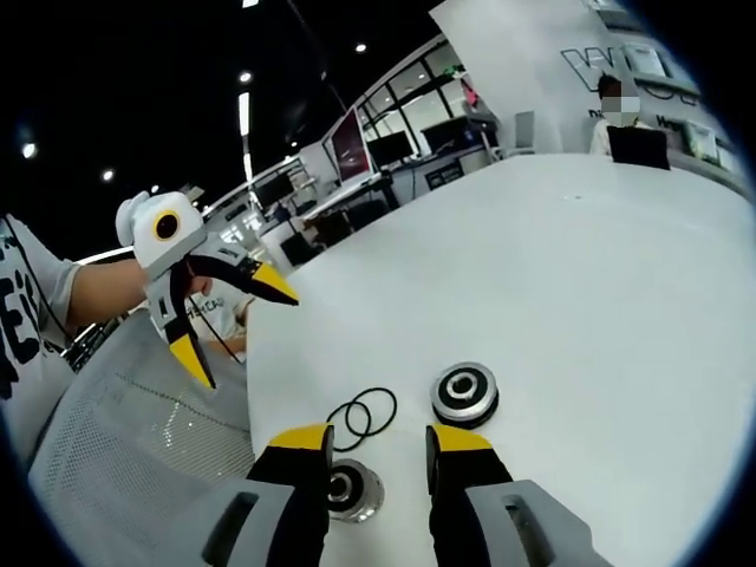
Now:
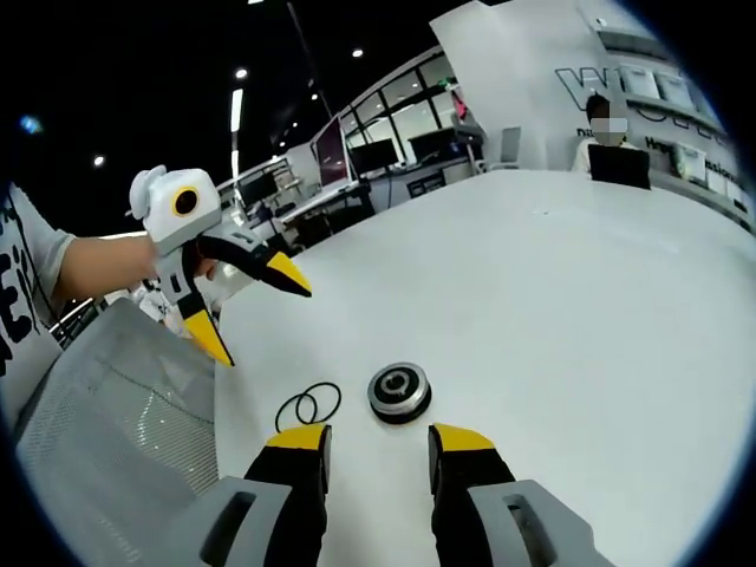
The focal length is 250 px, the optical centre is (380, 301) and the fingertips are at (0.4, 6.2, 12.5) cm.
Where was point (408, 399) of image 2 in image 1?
[476, 404]
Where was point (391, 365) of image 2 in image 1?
[454, 366]
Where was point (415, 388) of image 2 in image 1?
[484, 391]
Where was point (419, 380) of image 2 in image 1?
[488, 383]
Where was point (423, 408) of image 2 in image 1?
[491, 413]
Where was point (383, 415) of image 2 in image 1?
[449, 421]
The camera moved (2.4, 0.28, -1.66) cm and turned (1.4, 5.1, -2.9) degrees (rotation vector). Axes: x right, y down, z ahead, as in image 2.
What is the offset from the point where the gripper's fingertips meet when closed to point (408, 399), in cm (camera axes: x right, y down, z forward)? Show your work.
Match in image 1: (476, 404)
Lens distortion: too large to triangulate
Estimated depth ≈ 14.7 cm
Right of the camera ≈ 1.7 cm
Down from the camera ≈ 6.2 cm
Offset = (right, down, depth) − fingertips = (1.7, 6.2, 14.7) − (0.4, 6.2, 12.5) = (1.3, 0.0, 2.2) cm
Is that point where the fingertips would close? no
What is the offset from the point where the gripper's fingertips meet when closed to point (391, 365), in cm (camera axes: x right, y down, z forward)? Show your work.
Match in image 1: (454, 366)
Lens distortion: too large to triangulate
Estimated depth ≈ 17.6 cm
Right of the camera = (x − centre x) × depth / focal length = (391 − 380) × 17.6 / 250 = 0.8 cm
Down from the camera = (y − centre y) × depth / focal length = (365 − 301) × 17.6 / 250 = 4.5 cm
Offset = (right, down, depth) − fingertips = (0.8, 4.5, 17.6) − (0.4, 6.2, 12.5) = (0.4, -1.7, 5.1) cm
Is that point where the fingertips would close? no
